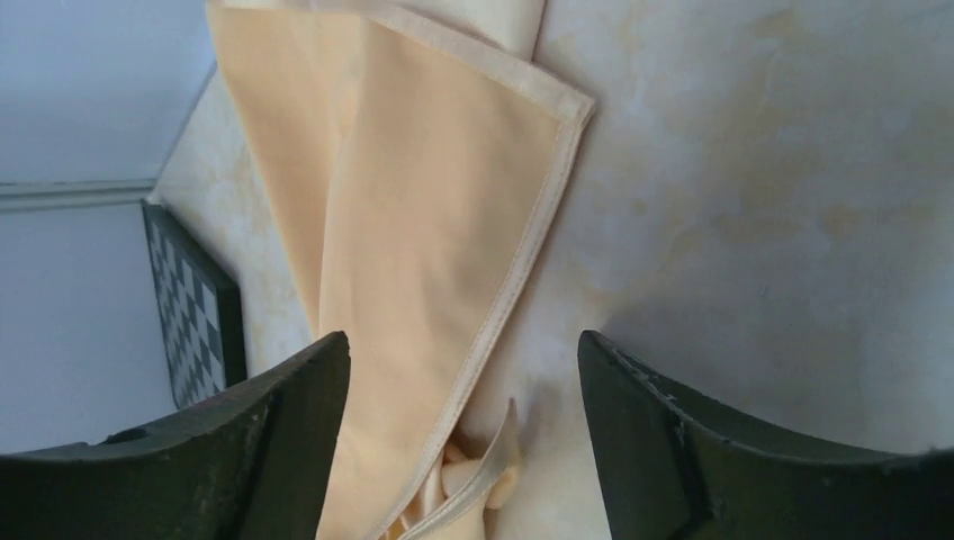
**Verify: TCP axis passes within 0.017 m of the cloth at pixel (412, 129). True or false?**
false

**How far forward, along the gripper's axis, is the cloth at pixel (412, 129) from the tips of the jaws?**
about 0.075 m

